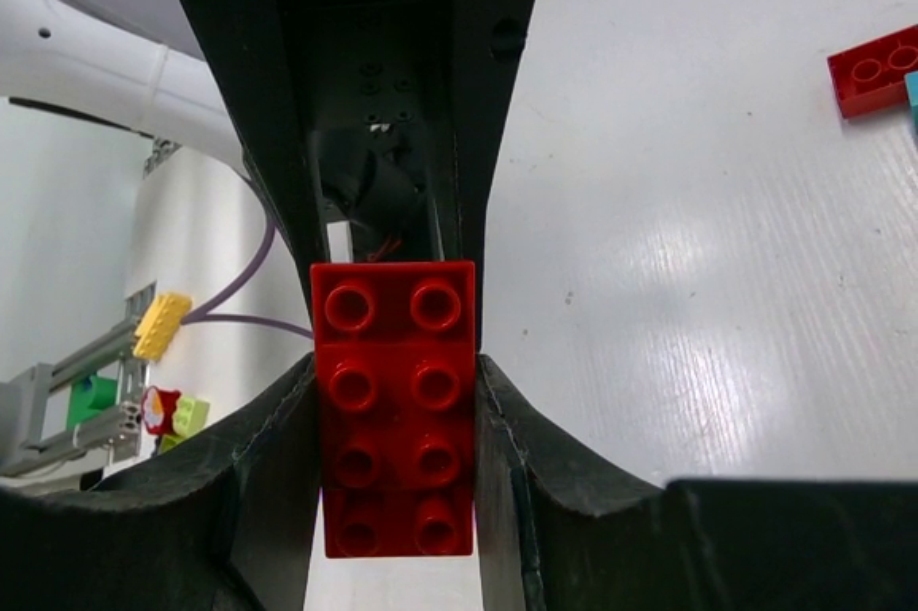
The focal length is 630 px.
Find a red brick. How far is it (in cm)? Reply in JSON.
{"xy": [396, 451], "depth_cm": 12.5}
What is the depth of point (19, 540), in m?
0.04
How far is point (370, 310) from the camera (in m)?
0.12
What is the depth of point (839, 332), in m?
0.32
